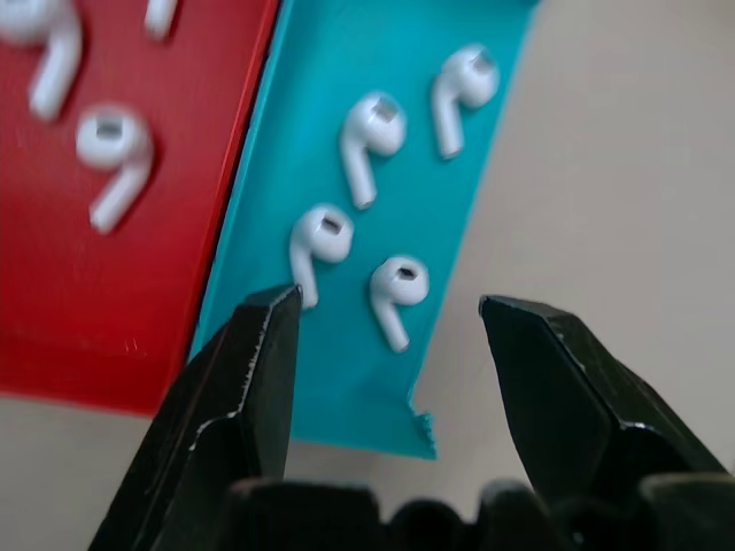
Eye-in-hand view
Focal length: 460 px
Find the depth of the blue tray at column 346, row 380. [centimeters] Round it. 15
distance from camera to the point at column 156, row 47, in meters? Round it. 0.12
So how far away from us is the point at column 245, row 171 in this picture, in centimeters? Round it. 12
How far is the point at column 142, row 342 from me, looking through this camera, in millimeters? 134
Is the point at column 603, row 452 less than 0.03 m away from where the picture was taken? no
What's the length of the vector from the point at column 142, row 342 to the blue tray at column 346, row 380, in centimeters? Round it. 6
